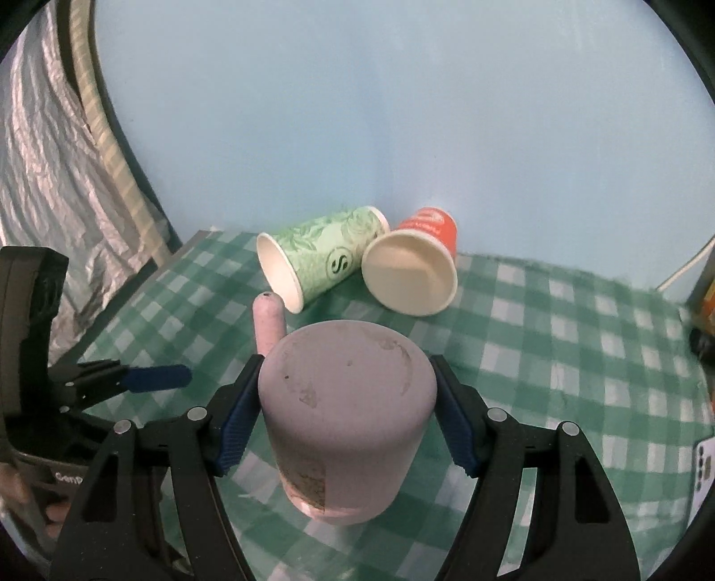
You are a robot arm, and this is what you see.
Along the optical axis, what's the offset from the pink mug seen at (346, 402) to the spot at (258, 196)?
approximately 11.8 in
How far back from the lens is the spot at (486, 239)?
approximately 11.6 in
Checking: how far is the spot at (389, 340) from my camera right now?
approximately 4.3 in
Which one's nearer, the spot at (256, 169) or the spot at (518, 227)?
the spot at (518, 227)
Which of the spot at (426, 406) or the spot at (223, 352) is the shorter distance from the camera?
the spot at (426, 406)
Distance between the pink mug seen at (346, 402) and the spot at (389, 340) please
approximately 1.4 in
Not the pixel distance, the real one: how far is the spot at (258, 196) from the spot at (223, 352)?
approximately 9.5 in
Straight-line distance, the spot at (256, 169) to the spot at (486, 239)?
approximately 12.5 in
